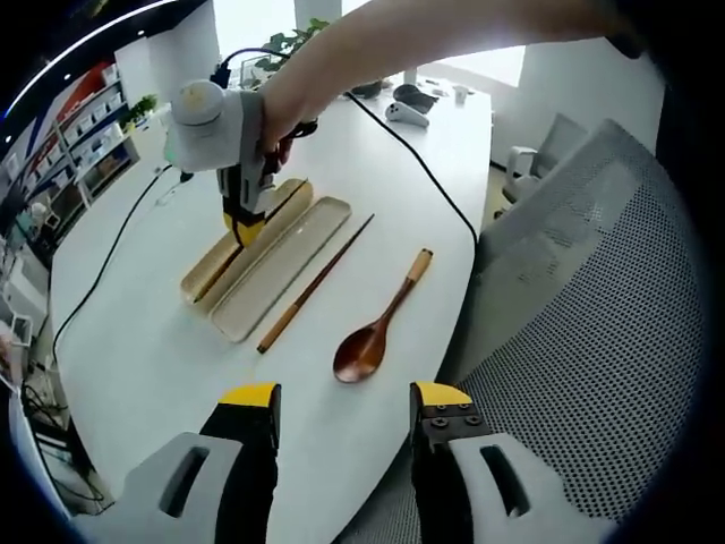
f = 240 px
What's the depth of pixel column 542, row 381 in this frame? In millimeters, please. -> Depth: 121 mm.
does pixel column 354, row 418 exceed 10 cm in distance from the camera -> yes
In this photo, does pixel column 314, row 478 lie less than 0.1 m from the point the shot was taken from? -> no
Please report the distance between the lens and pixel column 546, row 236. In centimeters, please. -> 19.1 cm.
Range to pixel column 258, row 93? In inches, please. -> 5.6 in from the camera.
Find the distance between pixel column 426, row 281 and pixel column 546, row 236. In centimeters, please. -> Roughly 15.0 cm.
